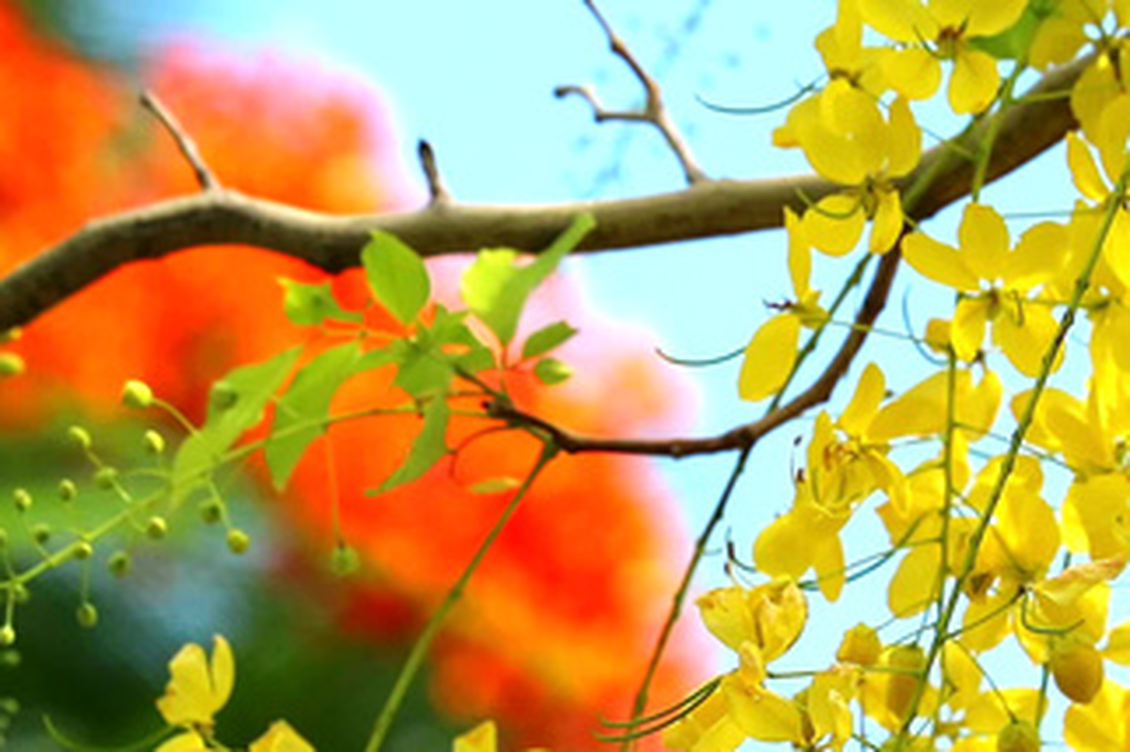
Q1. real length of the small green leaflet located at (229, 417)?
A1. 6.7 cm

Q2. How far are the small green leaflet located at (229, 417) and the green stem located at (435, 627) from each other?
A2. 10.0 cm

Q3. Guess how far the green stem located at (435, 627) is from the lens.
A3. 110.2 cm

